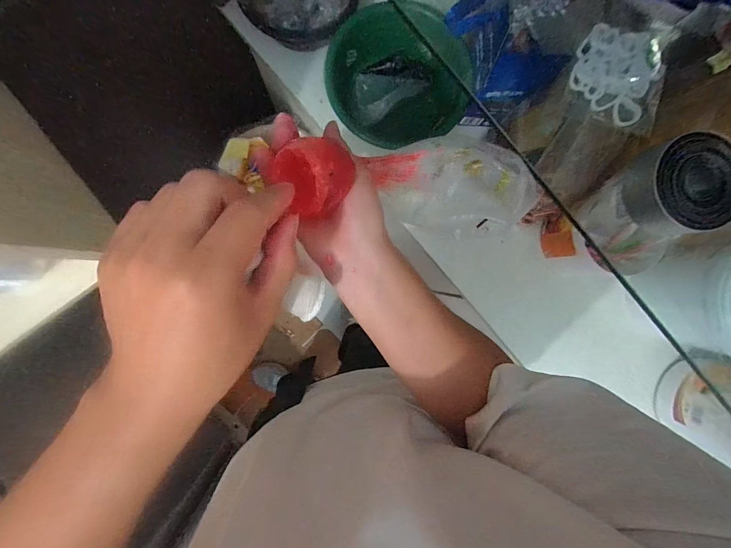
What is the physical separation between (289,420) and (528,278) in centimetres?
53.4

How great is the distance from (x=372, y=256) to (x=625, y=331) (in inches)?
27.03

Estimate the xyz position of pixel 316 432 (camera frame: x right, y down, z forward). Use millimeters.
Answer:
(-47, 153, 319)

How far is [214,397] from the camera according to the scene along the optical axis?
0.540ft

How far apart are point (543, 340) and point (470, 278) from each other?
21.6cm

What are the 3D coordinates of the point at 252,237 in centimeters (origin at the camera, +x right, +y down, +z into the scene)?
(-5.0, -1.6, 14.5)

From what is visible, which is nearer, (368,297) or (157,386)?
(157,386)

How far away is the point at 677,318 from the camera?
59.3cm

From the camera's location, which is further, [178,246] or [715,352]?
[715,352]

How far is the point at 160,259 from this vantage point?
0.132 m

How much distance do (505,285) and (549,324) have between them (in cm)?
12.5

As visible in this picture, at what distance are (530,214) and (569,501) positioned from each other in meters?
0.545

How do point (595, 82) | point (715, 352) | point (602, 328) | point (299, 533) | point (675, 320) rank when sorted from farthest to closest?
point (602, 328)
point (675, 320)
point (715, 352)
point (595, 82)
point (299, 533)

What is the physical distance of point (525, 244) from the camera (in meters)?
0.647

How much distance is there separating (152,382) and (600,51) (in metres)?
0.451

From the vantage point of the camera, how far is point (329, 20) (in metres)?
0.553

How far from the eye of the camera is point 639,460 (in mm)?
198

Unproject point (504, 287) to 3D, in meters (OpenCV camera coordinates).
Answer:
(0.287, 0.028, 0.685)

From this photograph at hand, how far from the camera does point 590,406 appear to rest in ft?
0.769

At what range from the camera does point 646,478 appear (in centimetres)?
18.9

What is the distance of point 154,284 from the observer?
0.429ft

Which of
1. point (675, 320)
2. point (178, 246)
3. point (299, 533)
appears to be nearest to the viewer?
point (178, 246)
